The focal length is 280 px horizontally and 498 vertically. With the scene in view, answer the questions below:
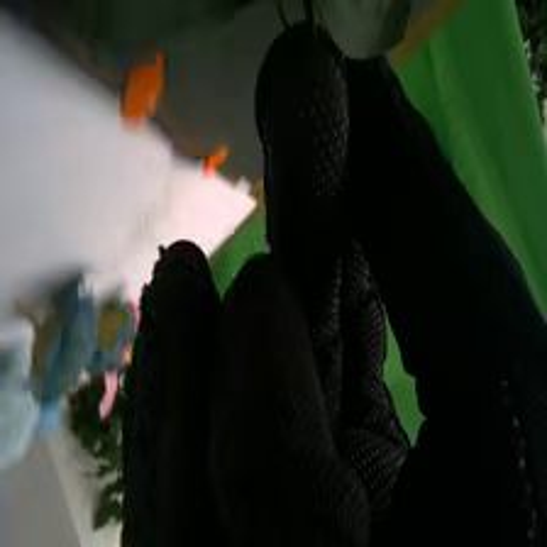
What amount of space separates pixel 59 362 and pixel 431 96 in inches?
55.71

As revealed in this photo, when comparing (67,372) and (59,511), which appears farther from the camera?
(59,511)

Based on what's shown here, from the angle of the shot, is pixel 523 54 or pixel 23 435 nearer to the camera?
pixel 23 435

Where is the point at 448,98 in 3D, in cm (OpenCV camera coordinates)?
(76.0, -43.0, 121.0)

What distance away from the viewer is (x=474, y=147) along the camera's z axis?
1.176 metres

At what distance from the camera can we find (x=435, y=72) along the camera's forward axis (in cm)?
122.6

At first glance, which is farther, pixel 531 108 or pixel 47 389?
pixel 531 108

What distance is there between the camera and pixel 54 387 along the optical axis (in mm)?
145

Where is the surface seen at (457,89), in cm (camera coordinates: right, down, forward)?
(78.8, -44.6, 118.6)

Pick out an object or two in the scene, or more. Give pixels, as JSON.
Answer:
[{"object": "pale flower", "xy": [369, 23]}]

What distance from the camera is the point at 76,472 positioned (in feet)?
7.522

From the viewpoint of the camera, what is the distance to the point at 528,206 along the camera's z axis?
111.7cm

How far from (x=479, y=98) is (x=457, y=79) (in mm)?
98

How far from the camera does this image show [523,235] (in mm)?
1131

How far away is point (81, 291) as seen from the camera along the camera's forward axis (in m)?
0.155

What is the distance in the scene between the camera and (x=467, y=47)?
1149 millimetres

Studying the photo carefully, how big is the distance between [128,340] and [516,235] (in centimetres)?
145.9

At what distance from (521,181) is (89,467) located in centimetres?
312.7
